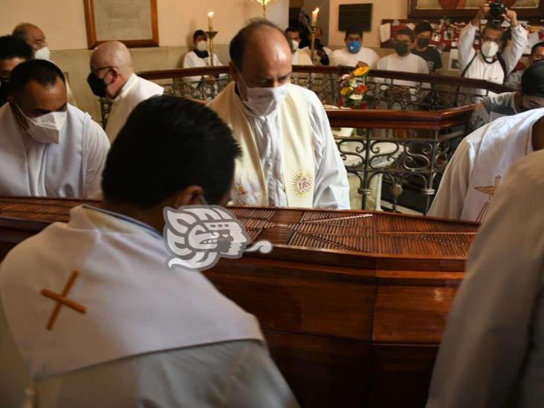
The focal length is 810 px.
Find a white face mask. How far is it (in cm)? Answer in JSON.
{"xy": [264, 97], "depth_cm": 319.5}
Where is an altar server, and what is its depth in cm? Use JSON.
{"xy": [279, 128], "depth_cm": 335.4}
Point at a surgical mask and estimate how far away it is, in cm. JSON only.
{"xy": [45, 126], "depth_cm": 322.5}
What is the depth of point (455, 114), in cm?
396.9
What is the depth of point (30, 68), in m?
3.139
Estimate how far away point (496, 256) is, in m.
2.180
